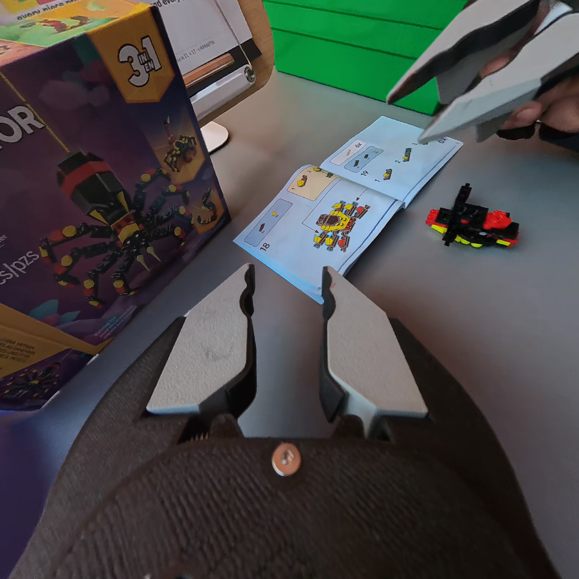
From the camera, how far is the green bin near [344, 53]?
0.312 meters
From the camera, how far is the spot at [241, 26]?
0.233 meters
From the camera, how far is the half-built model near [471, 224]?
0.193 meters
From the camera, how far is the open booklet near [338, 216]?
0.211 meters
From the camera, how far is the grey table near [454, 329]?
0.172 meters
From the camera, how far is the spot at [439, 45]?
0.169 meters
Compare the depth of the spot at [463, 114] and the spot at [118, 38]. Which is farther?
The spot at [463, 114]
